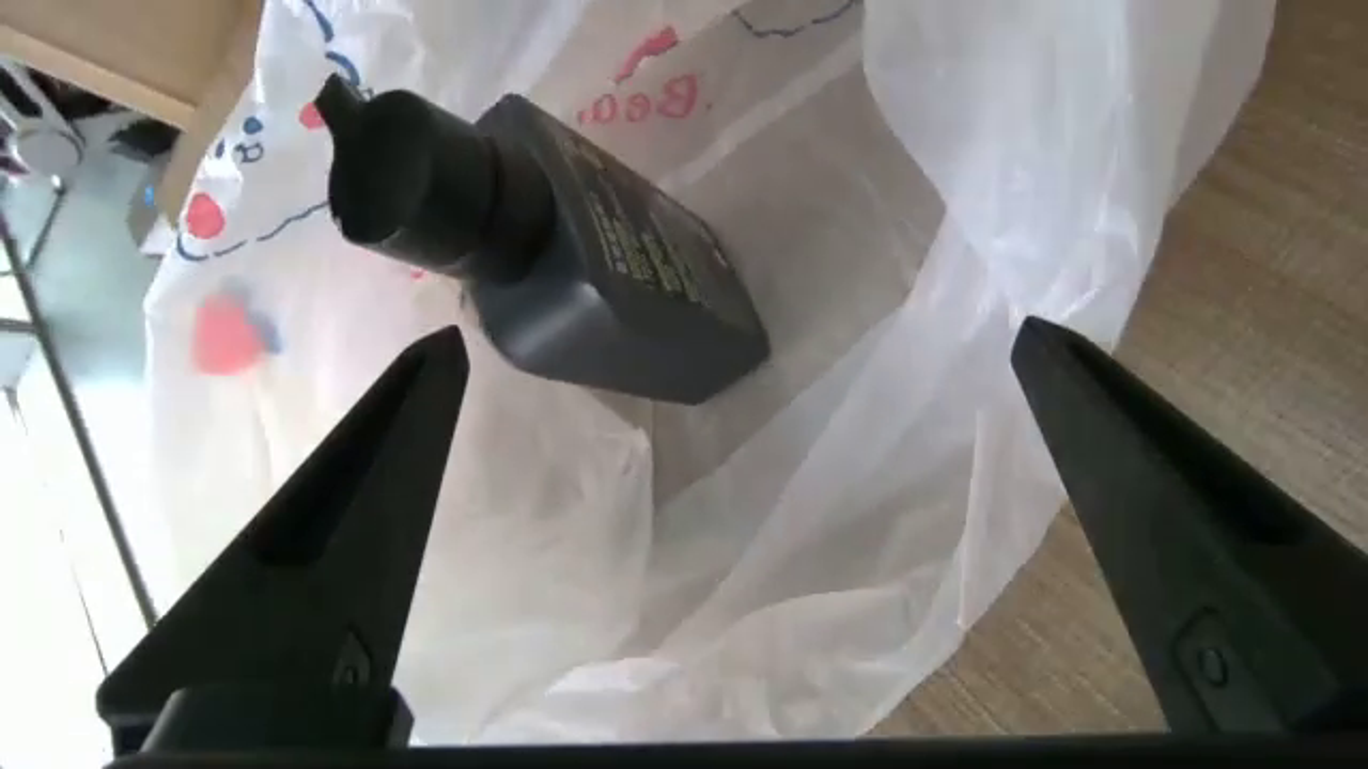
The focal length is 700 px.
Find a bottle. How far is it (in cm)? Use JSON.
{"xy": [492, 201], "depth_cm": 14.0}
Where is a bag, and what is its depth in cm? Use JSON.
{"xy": [714, 584], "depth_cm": 20.4}
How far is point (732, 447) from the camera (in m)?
0.223
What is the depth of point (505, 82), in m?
0.171
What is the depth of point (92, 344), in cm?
195.8
